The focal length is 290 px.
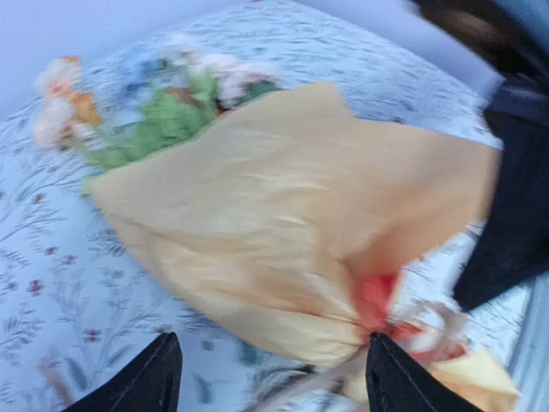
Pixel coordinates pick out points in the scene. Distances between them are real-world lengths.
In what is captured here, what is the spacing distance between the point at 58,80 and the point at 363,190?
34.6 centimetres

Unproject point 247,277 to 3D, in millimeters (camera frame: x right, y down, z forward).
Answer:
(-16, 49, 185)

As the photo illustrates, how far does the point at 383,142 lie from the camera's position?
0.174m

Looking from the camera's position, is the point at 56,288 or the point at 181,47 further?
the point at 181,47

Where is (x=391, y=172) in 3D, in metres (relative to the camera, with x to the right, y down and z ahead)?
(0.077, -0.019, 0.178)

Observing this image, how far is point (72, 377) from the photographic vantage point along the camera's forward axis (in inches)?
6.52

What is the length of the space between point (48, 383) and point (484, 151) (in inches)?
13.70

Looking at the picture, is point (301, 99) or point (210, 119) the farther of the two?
point (210, 119)

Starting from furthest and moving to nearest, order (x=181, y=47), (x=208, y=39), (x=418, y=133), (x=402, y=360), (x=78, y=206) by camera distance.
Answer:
1. (x=208, y=39)
2. (x=181, y=47)
3. (x=78, y=206)
4. (x=418, y=133)
5. (x=402, y=360)

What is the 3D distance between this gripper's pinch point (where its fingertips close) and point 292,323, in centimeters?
8.0

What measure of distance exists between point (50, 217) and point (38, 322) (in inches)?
4.22

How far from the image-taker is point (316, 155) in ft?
0.631

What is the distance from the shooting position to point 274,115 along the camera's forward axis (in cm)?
18.8

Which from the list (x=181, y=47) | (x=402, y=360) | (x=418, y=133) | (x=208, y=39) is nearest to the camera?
(x=402, y=360)

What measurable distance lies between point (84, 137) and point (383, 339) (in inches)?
14.18

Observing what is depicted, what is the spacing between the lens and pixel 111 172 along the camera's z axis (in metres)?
0.201

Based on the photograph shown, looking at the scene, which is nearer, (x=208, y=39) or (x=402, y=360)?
(x=402, y=360)

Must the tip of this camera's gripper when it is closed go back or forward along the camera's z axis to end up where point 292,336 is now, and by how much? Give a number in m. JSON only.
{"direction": "forward", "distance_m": 0.075}

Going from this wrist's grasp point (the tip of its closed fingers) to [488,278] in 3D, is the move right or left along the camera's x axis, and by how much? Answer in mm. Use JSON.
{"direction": "right", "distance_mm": 86}

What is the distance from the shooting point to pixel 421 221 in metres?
0.176

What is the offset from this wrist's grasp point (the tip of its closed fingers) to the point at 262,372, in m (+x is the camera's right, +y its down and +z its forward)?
(-0.008, 0.072, 0.095)

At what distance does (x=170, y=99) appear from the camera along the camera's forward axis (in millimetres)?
271

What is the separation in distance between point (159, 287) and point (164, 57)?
298 mm

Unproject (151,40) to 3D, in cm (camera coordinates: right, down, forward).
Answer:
(-21.4, -28.6, 43.6)

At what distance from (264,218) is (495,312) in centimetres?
24.9

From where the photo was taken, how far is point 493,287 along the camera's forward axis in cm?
8.9

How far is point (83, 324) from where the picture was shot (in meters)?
0.191
